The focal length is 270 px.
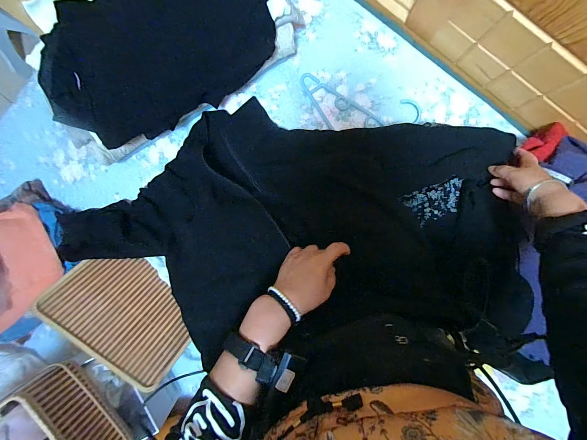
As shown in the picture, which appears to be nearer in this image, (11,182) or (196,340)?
(196,340)

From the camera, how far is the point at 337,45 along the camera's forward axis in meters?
0.585

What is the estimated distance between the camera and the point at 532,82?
49.7 cm

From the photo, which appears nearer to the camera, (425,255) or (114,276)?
(425,255)

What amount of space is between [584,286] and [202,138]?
624mm

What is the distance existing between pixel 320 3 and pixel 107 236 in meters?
0.665

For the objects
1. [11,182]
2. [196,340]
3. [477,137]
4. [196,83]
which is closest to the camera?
[196,340]

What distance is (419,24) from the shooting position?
1.794 ft

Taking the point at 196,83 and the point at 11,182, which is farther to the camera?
the point at 11,182

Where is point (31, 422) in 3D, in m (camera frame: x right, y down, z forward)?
(-0.382, 0.296, 0.399)

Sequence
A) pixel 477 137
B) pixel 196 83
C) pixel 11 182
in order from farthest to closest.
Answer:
pixel 11 182
pixel 196 83
pixel 477 137

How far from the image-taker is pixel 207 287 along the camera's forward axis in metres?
0.460

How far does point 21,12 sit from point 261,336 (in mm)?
670

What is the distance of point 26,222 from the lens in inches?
22.45

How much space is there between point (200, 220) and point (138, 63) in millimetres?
320

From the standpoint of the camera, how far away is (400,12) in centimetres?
57.2

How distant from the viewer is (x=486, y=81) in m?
0.556

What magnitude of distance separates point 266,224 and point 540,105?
1.887 ft

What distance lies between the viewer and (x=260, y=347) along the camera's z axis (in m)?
0.330

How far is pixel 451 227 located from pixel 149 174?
23.85 inches

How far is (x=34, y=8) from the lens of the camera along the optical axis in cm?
46.8

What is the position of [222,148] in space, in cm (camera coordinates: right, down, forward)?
(-15.2, -15.2, 58.0)

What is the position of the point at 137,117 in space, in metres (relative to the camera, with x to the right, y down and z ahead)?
(-0.306, -0.201, 0.536)
